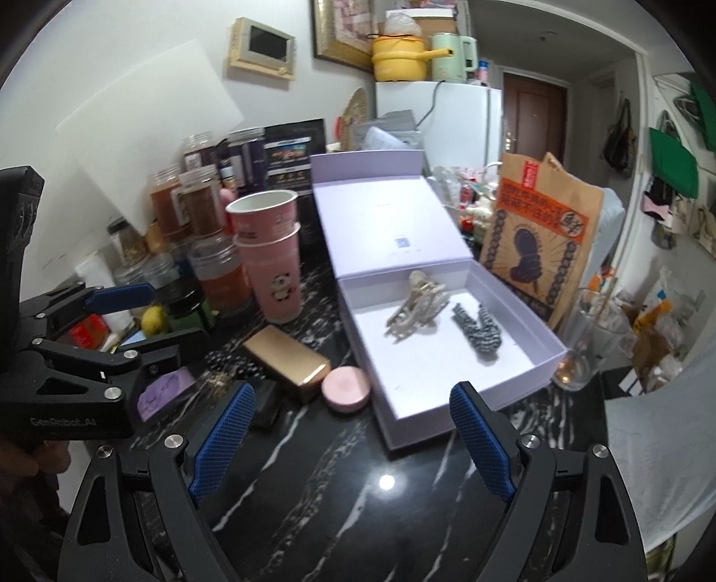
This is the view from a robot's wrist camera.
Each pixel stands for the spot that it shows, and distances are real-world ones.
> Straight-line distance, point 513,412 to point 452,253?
approx. 10.1in
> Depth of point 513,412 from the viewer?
approx. 10.0in
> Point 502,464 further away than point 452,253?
no
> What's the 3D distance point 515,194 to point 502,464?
approx. 14.1in
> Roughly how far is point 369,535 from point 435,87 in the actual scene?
approx. 48.6in
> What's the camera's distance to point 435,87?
approx. 30.6in
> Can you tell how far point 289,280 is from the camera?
approx. 14.0in
